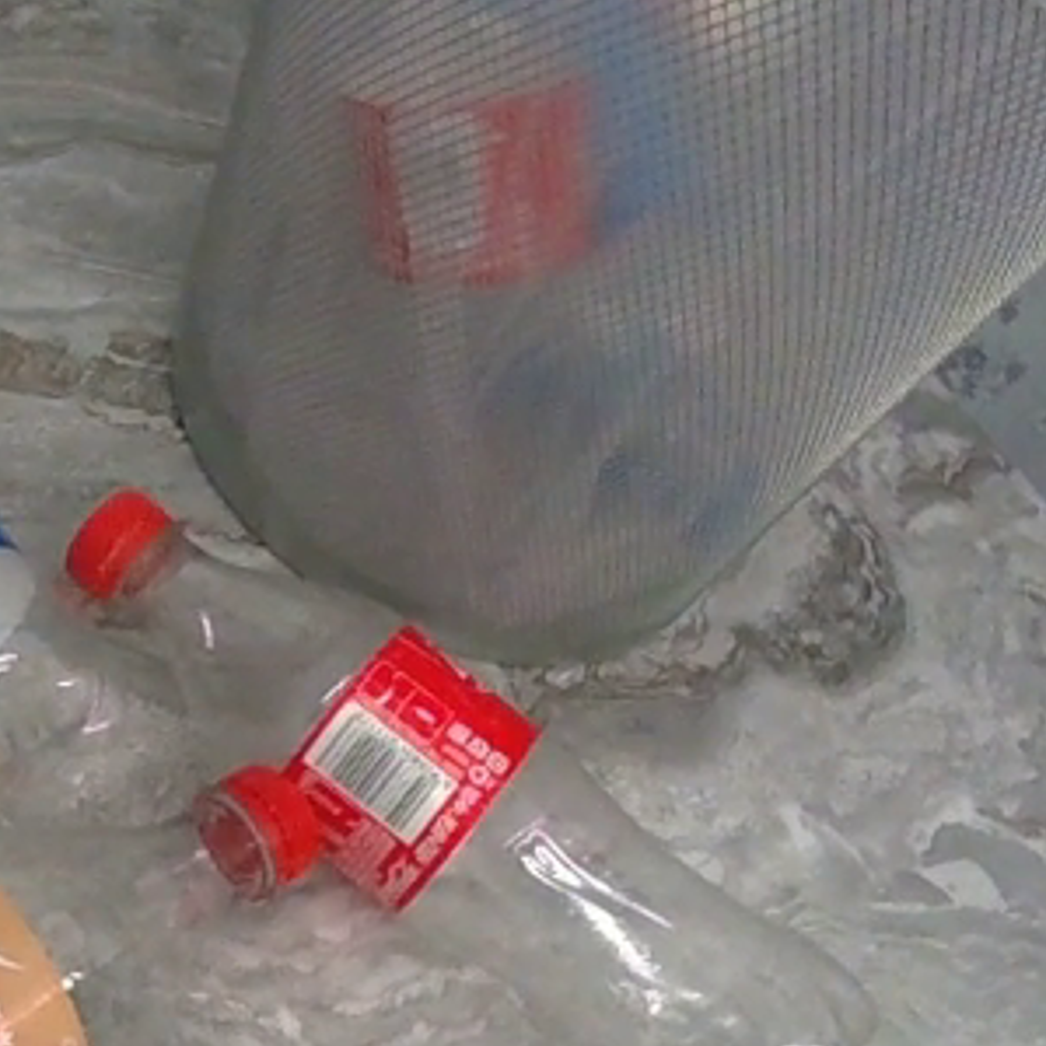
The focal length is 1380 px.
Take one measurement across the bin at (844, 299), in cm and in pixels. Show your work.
Actual size ≈ 19.2 cm
Edges: (261, 8), (879, 412)
Size in the image = √((879 - 261)² + (412 - 8)²) = 738 px
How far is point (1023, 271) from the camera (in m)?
0.322
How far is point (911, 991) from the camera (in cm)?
43.5
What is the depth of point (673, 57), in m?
0.267
